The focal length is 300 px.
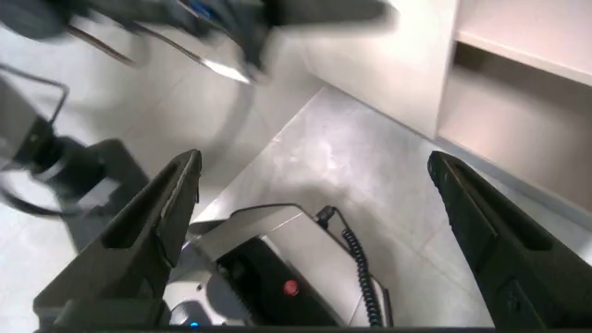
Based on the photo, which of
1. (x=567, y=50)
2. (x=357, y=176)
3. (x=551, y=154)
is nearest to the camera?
(x=567, y=50)

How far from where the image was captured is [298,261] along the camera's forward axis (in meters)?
0.627

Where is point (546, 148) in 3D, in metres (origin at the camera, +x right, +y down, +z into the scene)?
(0.493, -0.036, 0.593)

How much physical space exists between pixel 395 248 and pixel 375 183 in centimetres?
18.4

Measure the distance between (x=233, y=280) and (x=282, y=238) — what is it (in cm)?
13.1

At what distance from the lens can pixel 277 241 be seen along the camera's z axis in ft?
2.147

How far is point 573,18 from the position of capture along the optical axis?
428 millimetres

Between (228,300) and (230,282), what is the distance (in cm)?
3.4

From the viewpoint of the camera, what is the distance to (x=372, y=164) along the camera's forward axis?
879 millimetres

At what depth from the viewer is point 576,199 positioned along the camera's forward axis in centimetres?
54.7

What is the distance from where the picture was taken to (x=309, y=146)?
0.977 m

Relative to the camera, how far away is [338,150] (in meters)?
0.937

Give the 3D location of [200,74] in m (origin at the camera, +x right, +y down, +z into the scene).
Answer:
(-0.218, -0.212, 0.696)

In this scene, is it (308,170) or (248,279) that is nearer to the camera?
(248,279)

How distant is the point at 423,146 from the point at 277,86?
1.437ft

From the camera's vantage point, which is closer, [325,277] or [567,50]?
[567,50]

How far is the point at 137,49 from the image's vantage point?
22.78 inches

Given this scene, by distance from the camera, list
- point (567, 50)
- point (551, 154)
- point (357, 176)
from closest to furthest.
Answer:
point (567, 50) → point (551, 154) → point (357, 176)

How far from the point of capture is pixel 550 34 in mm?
423

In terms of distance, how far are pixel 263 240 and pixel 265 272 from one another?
6.6 cm

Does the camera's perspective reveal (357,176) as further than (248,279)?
Yes

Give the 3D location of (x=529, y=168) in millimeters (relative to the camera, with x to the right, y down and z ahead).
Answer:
(456, 4, 589)

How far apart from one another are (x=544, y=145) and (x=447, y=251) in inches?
11.89
